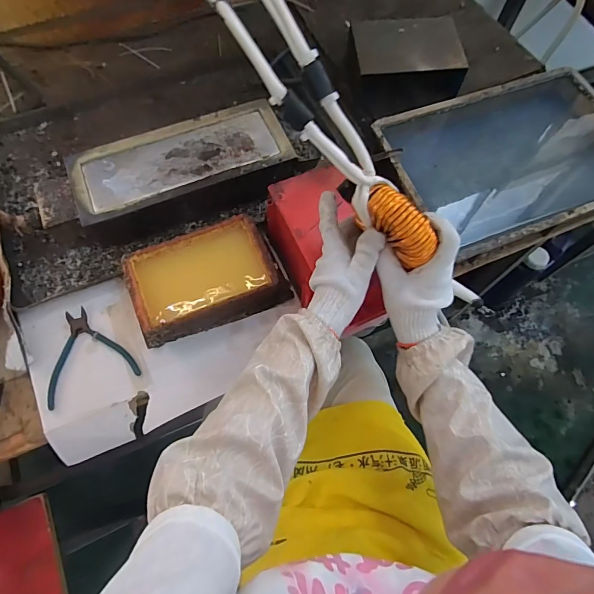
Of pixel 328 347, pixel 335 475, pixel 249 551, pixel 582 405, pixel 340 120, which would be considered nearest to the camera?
pixel 249 551

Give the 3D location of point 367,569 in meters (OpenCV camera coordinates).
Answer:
(0.054, 0.210, 0.305)

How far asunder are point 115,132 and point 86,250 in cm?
25.9

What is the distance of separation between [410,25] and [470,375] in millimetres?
717

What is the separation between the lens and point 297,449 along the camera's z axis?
1.321ft

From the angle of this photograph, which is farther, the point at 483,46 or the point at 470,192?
the point at 483,46

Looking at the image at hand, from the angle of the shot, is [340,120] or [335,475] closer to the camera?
[340,120]

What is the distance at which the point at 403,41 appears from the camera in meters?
0.766

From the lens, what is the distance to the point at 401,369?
462 millimetres

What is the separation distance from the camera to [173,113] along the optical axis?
0.776 m

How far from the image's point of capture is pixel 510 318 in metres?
1.482

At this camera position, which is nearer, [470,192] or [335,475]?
[335,475]

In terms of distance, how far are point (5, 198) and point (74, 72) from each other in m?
0.331

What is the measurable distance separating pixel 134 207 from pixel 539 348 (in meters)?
1.438

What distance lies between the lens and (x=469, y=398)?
16.36 inches

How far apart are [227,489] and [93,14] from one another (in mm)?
1013

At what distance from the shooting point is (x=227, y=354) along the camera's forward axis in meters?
0.599

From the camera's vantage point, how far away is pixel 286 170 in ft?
2.137

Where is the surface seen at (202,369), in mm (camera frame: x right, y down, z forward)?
(-141, 108, 590)

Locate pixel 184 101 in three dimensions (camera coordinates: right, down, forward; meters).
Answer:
(-0.223, -0.389, 0.788)

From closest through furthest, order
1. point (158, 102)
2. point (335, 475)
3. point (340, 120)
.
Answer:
point (340, 120) < point (335, 475) < point (158, 102)

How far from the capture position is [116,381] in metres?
0.573

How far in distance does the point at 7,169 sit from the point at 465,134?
0.851 metres
